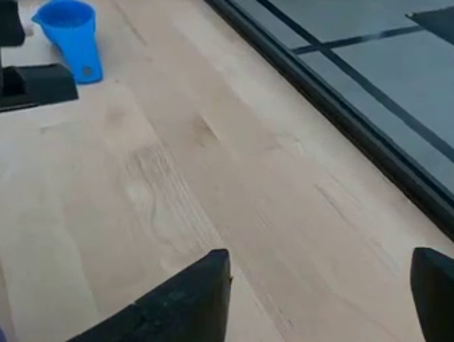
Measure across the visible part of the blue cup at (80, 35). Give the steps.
Real size ≈ 4.9 cm
Endpoints: (58, 52), (95, 25)
Size in the image = √((95 − 58)² + (52 − 25)²) = 46 px
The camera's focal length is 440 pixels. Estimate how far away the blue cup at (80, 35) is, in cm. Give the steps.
Depth = focal length × real size ÷ size in the image = 440 × 4.9 ÷ 46 = 46.9 cm
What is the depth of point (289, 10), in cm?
270.3
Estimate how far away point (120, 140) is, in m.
0.389
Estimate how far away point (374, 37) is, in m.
2.533
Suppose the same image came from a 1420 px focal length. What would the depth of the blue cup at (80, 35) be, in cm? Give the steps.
Depth = focal length × real size ÷ size in the image = 1420 × 4.9 ÷ 46 = 151.3 cm
